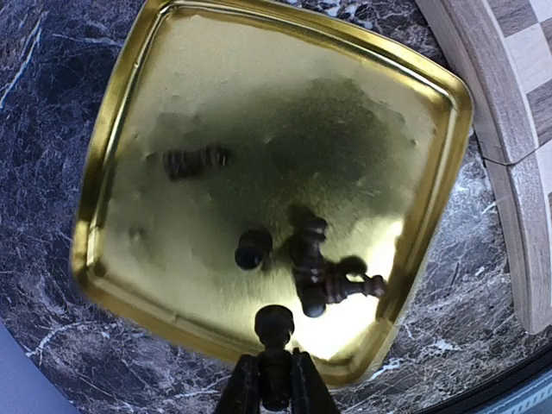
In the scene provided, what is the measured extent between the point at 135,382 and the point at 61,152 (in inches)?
8.29

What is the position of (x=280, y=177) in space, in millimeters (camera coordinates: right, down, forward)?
(6, -16, 151)

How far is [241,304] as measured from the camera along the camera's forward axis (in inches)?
6.95

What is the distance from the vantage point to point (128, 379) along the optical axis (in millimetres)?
226

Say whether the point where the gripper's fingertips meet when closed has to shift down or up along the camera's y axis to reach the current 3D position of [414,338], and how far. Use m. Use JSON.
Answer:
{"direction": "down", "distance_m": 0.038}

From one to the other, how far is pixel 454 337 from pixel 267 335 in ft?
0.54

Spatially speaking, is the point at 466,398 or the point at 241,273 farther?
the point at 466,398

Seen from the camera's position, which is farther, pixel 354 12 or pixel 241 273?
pixel 241 273

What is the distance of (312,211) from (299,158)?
0.095ft

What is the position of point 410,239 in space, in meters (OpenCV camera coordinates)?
(0.080, 0.018, 0.153)

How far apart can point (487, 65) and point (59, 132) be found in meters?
0.24

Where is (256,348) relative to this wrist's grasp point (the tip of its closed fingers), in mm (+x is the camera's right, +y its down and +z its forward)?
(-11, 42, 94)

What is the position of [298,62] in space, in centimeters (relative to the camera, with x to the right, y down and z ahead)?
(1.5, -7.1, 13.2)

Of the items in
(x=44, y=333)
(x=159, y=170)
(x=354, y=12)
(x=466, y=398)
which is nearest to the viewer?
(x=354, y=12)

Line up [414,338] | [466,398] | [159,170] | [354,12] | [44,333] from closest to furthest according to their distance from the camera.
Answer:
[354,12]
[159,170]
[414,338]
[466,398]
[44,333]

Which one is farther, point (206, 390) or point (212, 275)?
point (206, 390)

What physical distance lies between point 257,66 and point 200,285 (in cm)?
12.9

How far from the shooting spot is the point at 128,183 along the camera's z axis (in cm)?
16.1

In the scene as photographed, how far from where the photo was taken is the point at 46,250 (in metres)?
0.19

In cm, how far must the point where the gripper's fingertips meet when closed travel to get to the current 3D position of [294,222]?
8.0

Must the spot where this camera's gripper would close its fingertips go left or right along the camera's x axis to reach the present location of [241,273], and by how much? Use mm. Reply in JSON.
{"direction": "left", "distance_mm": 19}

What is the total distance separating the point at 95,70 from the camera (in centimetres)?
14.3

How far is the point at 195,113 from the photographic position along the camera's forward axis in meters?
0.14

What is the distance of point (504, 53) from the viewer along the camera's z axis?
3.70 inches

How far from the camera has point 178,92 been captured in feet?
0.47

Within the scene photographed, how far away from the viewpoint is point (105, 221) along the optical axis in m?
0.17

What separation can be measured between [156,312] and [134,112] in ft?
0.43
